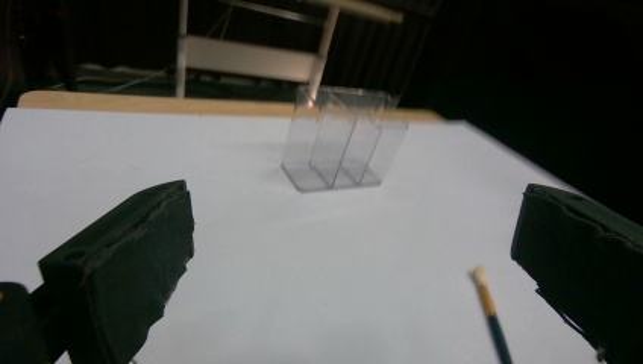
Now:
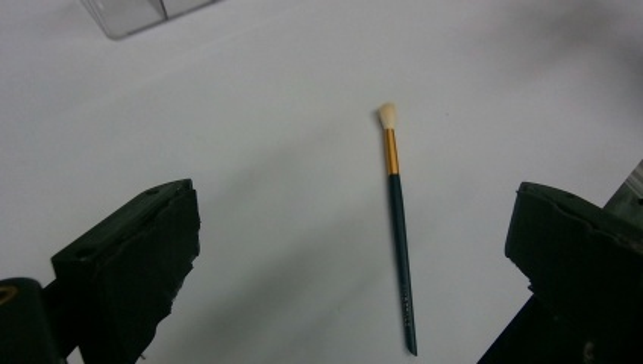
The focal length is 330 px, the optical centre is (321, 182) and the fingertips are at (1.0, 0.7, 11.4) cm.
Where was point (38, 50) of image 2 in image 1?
[256, 187]
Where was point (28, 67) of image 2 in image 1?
[249, 194]
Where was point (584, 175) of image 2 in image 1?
out of view
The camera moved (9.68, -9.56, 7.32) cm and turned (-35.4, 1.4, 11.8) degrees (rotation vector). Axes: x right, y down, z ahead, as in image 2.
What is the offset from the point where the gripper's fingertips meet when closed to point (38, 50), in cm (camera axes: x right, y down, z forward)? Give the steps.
Same point in image 1: (256, 187)
Lens distortion: small
Corrected for the turn = (256, 187) rotated by (35.4, -1.4, -11.8) degrees = (212, -25)
Parallax in x = 212 − 38 = 174 px
Pixels from centre = 212 − 321 = -109 px
Depth = (focal length × move right − pixels from centre × move ahead) / parallax = (330 × 9.68 − (-109) × 7.32) / 174 = (3194.4 − (-797.88)) / 174 = 3992.28 / 174 = 22.9 cm
Right of the camera ≈ -19.8 cm
Down from the camera ≈ -9.2 cm
Offset = (right, down, depth) − fingertips = (-19.8, -9.2, 22.9) − (1.0, 0.7, 11.4) = (-20.8, -9.9, 11.5) cm
Between the fingers? no
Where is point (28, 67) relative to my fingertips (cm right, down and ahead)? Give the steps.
Same point in image 1: (249, 194)
Lens distortion: small
Corrected for the turn = (249, 194) rotated by (35.4, -1.4, -11.8) degrees = (207, -13)
Parallax in x = 207 − 28 = 179 px
Pixels from centre = 207 − 321 = -114 px
Depth = (focal length × move right − pixels from centre × move ahead) / parallax = (330 × 9.68 − (-114) × 7.32) / 179 = (3194.4 − (-834.48)) / 179 = 4028.88 / 179 = 22.5 cm
Right of the camera ≈ -20.2 cm
Down from the camera ≈ -7.9 cm
Offset = (right, down, depth) − fingertips = (-20.2, -7.9, 22.5) − (1.0, 0.7, 11.4) = (-21.2, -8.6, 11.1) cm
Between the fingers? no
